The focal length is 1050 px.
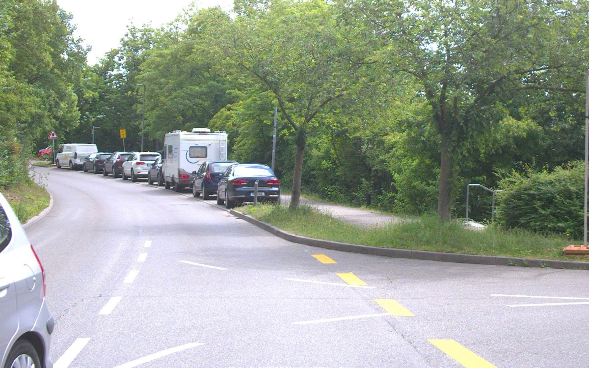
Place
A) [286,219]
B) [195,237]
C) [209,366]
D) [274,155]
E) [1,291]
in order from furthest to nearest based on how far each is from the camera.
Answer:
1. [274,155]
2. [286,219]
3. [195,237]
4. [209,366]
5. [1,291]

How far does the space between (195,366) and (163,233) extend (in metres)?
15.3

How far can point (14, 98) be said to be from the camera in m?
27.4

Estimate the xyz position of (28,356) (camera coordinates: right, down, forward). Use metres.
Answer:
(-1.41, 0.93, 5.59)

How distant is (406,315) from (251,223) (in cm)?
1624

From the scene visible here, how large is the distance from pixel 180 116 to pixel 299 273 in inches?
2311

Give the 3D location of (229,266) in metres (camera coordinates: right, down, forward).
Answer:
(-0.98, 1.33, 16.24)

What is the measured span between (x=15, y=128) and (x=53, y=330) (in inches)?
1047

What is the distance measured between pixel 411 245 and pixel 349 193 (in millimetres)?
23355

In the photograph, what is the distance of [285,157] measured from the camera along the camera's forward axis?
52.8m

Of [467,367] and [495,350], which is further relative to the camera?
[495,350]

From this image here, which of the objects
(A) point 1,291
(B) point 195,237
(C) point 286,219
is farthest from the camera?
(C) point 286,219

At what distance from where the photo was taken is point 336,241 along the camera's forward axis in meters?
19.7

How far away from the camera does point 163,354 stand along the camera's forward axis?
8787 mm

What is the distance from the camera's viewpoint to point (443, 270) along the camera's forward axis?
16099 millimetres

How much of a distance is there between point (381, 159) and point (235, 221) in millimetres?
8714

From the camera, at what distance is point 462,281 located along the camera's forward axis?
1472 centimetres

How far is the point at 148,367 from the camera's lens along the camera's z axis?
809cm

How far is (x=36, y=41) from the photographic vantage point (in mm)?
30869

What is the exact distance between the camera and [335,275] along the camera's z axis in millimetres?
15488

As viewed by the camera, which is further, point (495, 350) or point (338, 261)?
point (338, 261)

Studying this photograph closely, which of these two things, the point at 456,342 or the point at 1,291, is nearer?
the point at 1,291

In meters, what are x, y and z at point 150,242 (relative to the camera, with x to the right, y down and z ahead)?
(-2.77, 1.21, 20.43)
